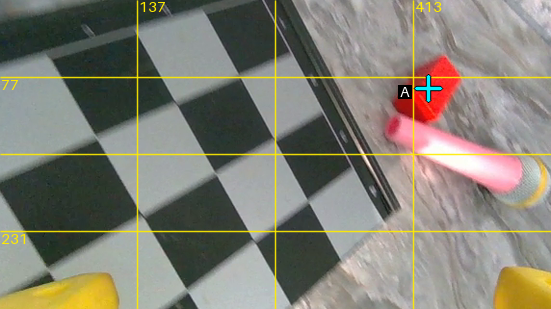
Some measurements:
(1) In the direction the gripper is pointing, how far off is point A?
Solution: That'd be 23.4 cm.
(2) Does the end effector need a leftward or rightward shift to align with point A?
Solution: Right.
